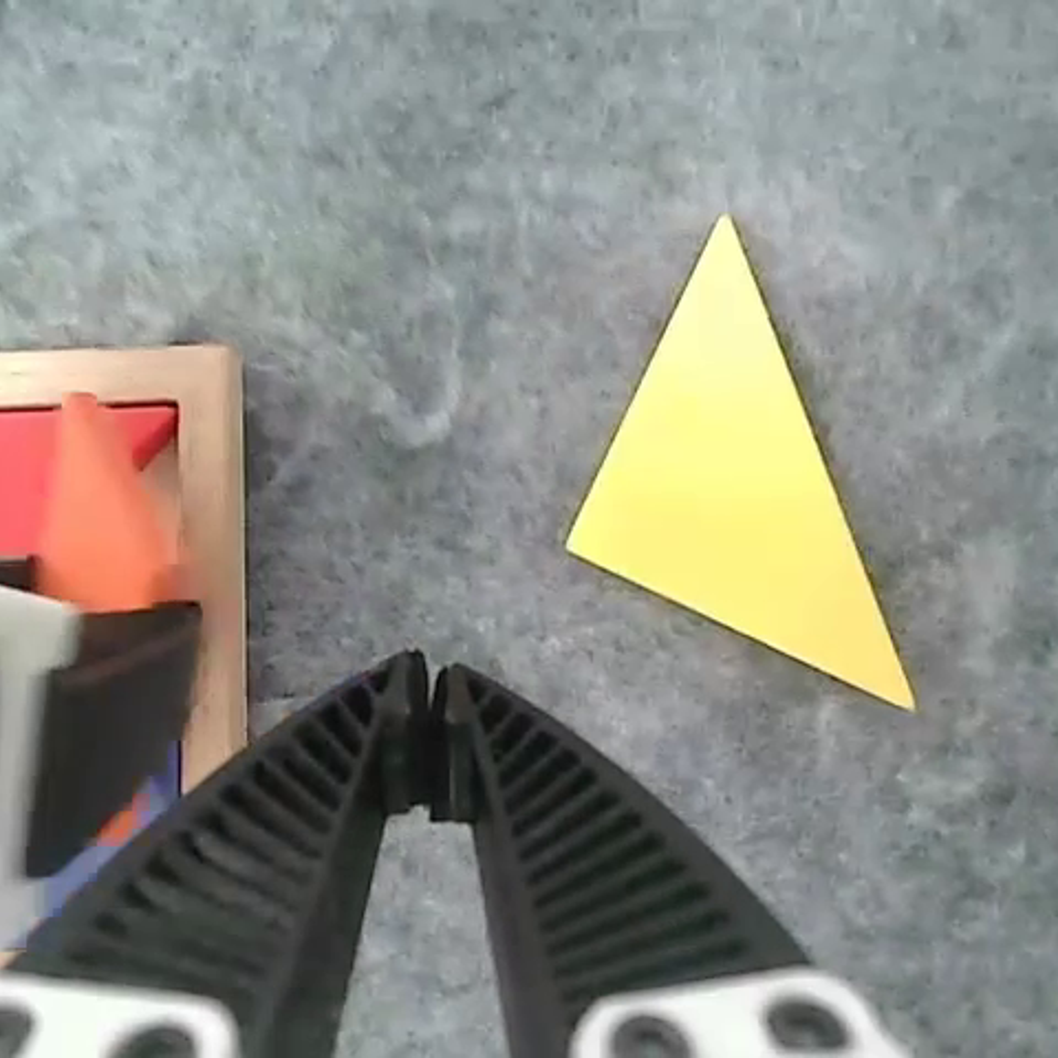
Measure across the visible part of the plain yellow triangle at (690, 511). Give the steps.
Actual size ~ 4.9 cm
Endpoints: (576, 555), (826, 460)
Size in the image = sqrt((826 - 576)**2 + (555 - 460)**2) = 267 px
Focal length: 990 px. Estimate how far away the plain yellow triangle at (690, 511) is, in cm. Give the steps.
Depth = focal length * actual size / size in the image = 990 * 4.9 / 267 = 18.2 cm
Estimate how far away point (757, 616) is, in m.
0.181
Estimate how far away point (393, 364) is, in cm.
19.6
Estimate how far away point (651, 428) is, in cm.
18.6
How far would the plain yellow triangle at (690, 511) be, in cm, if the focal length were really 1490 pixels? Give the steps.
Depth = focal length * actual size / size in the image = 1490 * 4.9 / 267 = 27.3 cm
